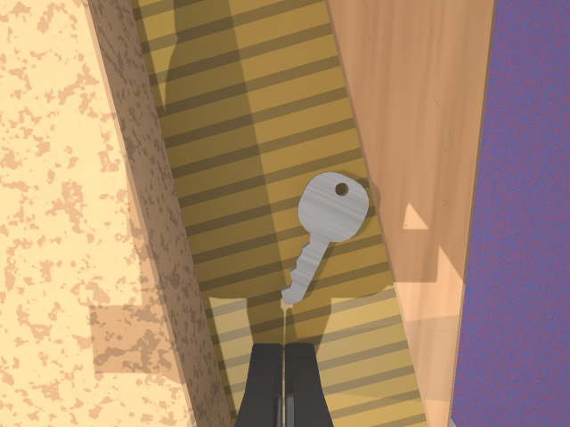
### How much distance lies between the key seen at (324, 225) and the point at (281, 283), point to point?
2.3 cm.

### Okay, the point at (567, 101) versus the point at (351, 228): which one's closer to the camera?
The point at (351, 228).

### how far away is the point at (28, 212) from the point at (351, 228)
8.2 cm.

